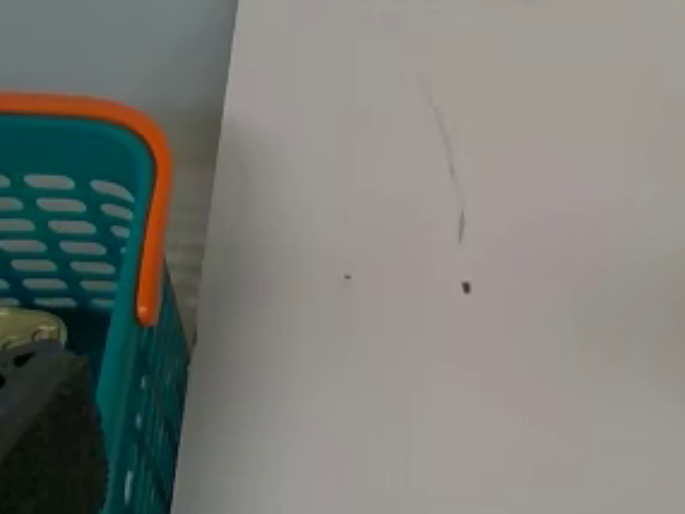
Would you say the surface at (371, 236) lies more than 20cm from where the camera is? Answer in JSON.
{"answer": true}
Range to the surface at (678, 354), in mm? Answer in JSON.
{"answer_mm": 418}
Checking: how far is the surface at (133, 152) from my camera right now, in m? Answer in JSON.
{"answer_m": 0.430}
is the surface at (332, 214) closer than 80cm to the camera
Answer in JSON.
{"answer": true}
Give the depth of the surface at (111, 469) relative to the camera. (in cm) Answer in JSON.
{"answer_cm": 34.7}
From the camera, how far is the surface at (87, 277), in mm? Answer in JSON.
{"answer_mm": 548}
